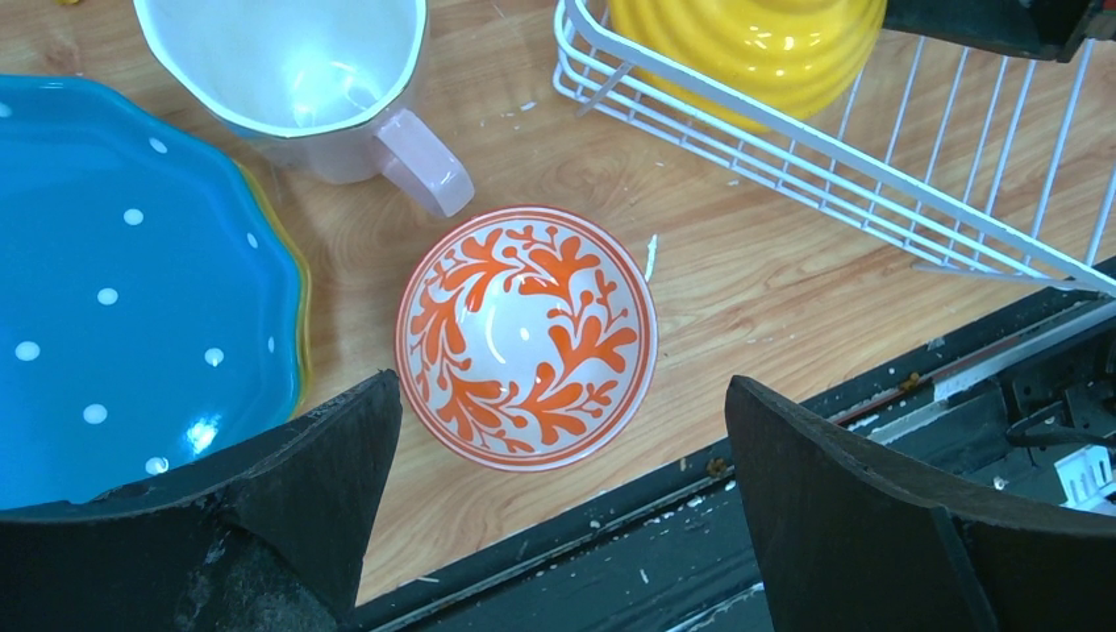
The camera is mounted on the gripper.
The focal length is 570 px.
The way the yellow bowl at (785, 49) must go, vertically in the frame, to land at the rack at (1024, 242) is down.
The side of the image the yellow bowl at (785, 49) must move toward to reach the red-rimmed whitish cup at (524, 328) is the left.
In this photo, the way the yellow bowl at (785, 49) must go, left or right, to reach the rack at (1024, 242) is right.
In image terms, the vertical direction the red-rimmed whitish cup must move to reach the yellow bowl at (785, 49) is up.
